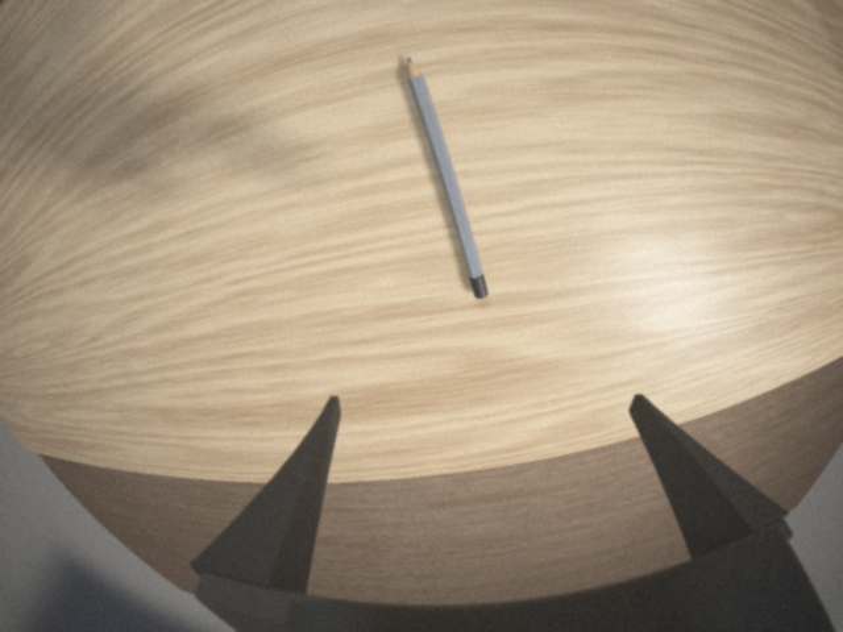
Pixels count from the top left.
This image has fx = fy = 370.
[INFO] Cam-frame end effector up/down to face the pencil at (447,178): up
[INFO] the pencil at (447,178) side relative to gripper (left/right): left
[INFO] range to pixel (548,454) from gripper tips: 23.4 cm
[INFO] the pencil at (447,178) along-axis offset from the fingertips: 11.6 cm
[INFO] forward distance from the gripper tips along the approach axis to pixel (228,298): 12.8 cm
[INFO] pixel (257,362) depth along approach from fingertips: 12.9 cm
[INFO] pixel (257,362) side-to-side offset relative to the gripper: 14.8 cm left
